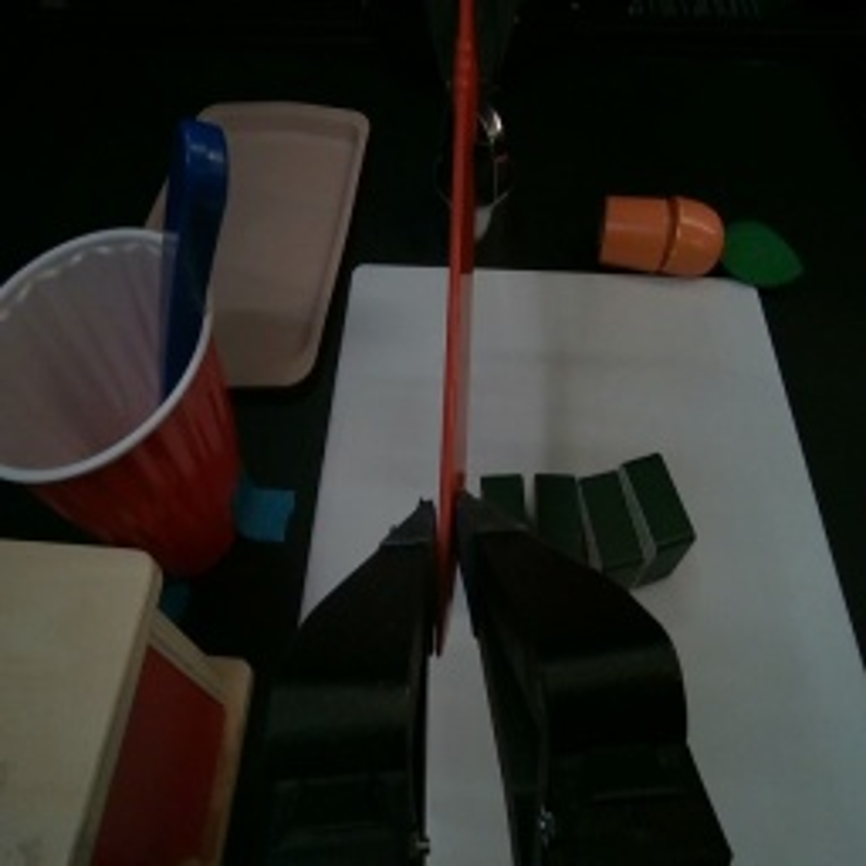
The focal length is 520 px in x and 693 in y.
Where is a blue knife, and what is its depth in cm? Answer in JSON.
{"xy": [194, 221], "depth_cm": 17.3}
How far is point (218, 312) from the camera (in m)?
0.339
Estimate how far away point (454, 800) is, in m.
0.214
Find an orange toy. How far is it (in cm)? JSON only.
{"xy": [664, 235], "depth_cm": 32.9}
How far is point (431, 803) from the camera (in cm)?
21.4
